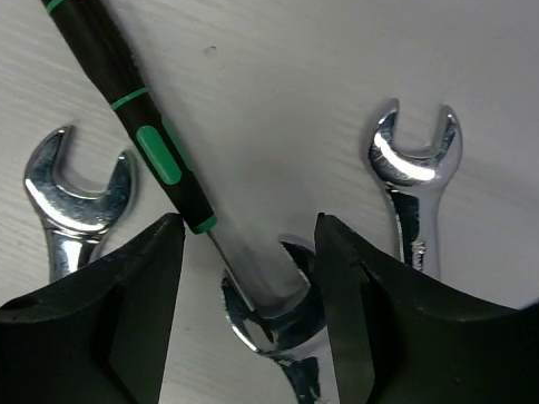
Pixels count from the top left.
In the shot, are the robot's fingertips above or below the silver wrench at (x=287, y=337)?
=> Above.
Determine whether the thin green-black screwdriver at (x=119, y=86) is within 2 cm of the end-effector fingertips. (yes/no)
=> No.
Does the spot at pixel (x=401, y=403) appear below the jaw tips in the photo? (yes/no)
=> Yes.
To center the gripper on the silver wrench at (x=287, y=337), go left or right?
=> Right.
